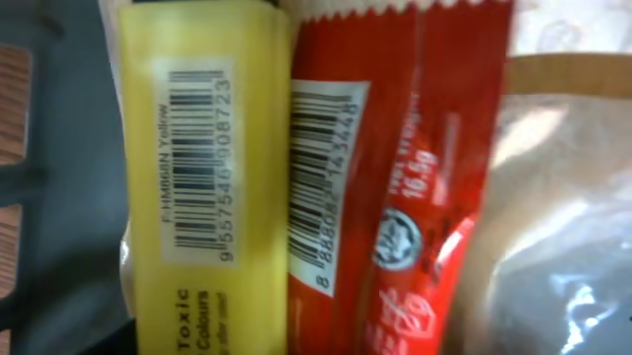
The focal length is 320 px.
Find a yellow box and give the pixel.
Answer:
(198, 177)

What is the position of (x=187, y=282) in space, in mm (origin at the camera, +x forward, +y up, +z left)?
(56, -18, 23)

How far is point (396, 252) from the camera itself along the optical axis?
5.8 centimetres

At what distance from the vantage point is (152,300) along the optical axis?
58 millimetres

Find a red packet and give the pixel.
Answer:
(395,148)

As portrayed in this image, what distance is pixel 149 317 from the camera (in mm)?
59

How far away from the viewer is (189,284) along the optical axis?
0.056 m

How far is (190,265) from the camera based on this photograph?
0.056m

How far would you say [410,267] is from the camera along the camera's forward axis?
0.055 meters

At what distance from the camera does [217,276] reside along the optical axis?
2.20 inches

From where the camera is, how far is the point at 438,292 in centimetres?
5.6
